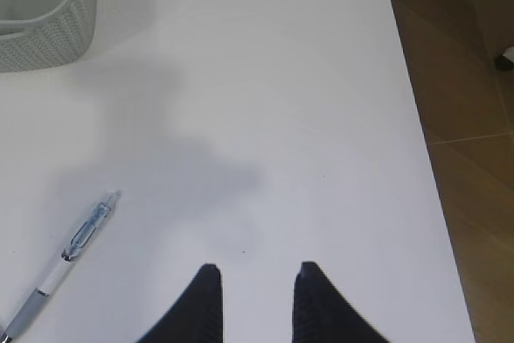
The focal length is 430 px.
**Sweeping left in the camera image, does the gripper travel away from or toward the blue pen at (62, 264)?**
toward

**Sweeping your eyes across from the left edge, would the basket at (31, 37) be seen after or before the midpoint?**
before

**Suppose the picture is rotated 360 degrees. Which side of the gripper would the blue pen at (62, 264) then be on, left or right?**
left

